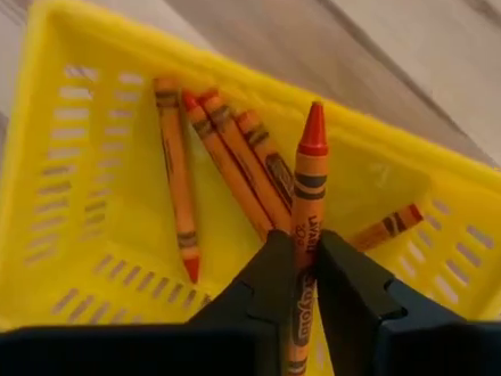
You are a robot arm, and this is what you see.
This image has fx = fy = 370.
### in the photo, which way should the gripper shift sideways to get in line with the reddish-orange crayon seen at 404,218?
Right.

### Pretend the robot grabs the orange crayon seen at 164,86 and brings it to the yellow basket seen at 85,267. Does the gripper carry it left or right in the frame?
Left.

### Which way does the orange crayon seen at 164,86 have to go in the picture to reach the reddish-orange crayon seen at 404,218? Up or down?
Down.

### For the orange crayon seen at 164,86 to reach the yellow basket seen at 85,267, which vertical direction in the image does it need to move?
Down.

